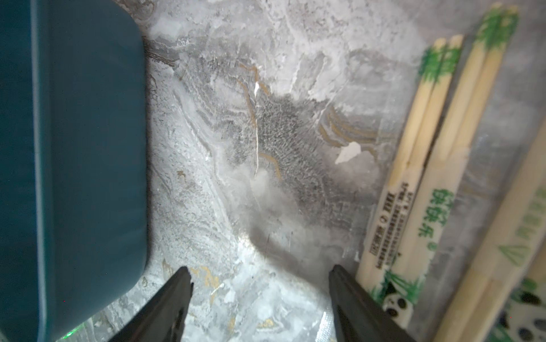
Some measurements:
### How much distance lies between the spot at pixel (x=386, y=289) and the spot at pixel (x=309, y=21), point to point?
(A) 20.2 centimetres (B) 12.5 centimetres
(B)

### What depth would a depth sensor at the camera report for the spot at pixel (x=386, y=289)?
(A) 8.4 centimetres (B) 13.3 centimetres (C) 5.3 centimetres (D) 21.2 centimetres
(A)

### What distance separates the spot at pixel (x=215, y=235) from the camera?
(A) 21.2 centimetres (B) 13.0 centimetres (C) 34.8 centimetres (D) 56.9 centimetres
(B)

